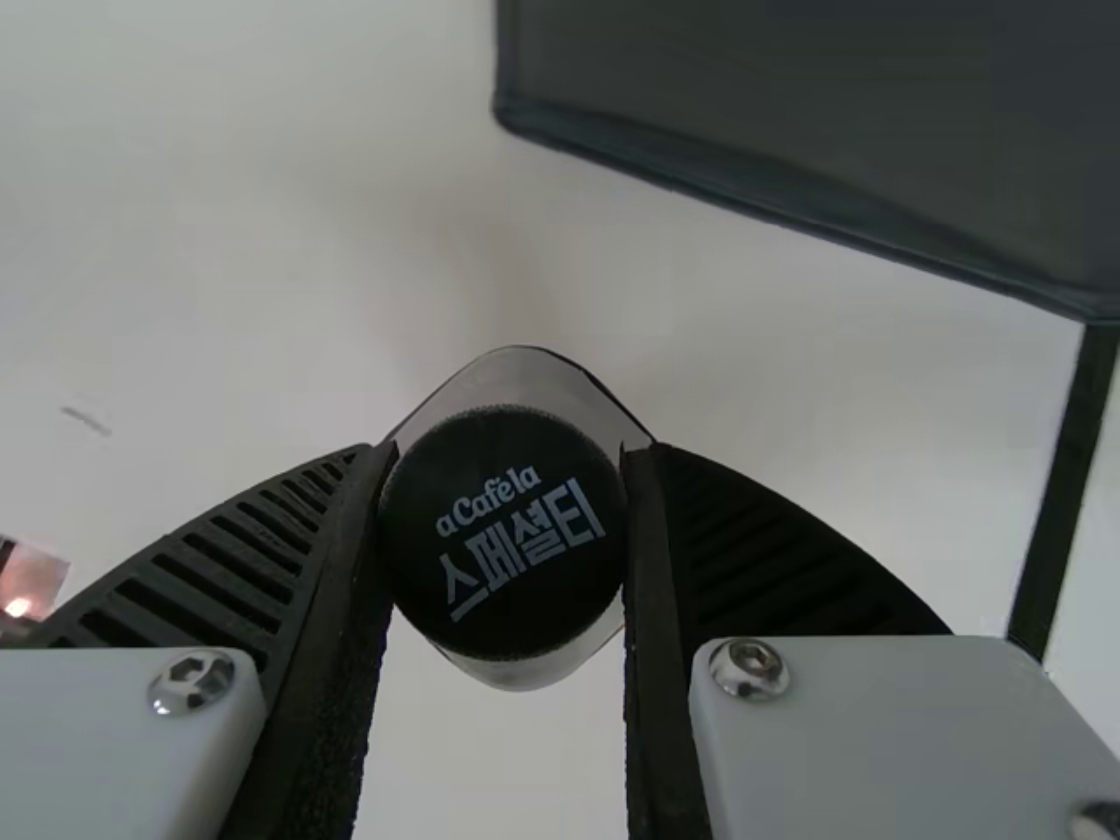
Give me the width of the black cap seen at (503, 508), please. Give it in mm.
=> It measures about 35 mm.
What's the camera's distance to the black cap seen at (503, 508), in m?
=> Depth: 0.096 m.
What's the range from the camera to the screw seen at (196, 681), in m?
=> Roughly 0.061 m from the viewpoint.
